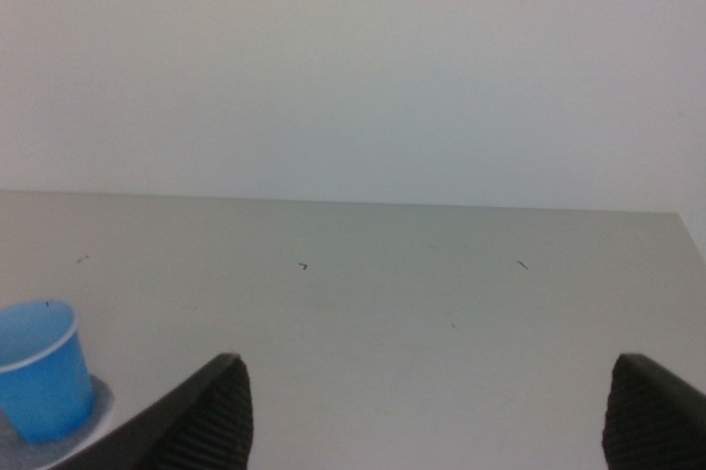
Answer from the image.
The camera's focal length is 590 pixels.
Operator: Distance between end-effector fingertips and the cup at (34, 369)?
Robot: roughly 33.5 centimetres
